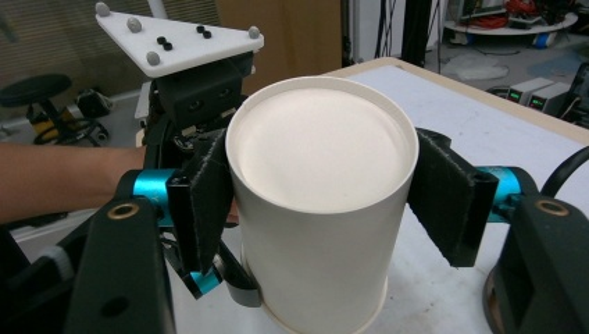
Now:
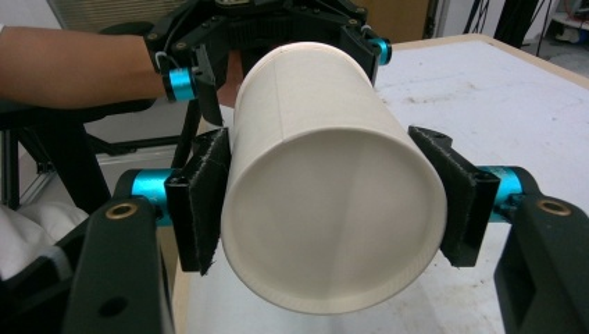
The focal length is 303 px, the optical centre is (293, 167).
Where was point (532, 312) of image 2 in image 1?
on the gripper
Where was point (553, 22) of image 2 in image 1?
[445, 29]
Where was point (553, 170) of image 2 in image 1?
hidden
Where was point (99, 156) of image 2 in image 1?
[23, 228]
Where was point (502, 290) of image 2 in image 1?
on the gripper
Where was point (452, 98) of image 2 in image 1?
hidden
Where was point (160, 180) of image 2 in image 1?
on the gripper
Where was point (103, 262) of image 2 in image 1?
on the gripper
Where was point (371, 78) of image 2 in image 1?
hidden
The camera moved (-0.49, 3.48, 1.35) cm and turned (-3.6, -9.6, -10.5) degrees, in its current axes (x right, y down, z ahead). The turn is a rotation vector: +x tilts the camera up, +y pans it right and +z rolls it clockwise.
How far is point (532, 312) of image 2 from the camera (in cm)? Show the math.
In image 1: it moves with the camera, so can't triangulate
Estimated depth: about 6.0 cm
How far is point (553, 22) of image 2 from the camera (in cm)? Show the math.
In image 1: (445, 29)
Lens distortion: small
With the camera's turn undone = (445, 29) rotated by (3.6, 9.6, 10.5) degrees = (550, 27)
Shift in y = 27 - 22 = 5 px, too small to triangulate
Estimated depth: about 228.2 cm
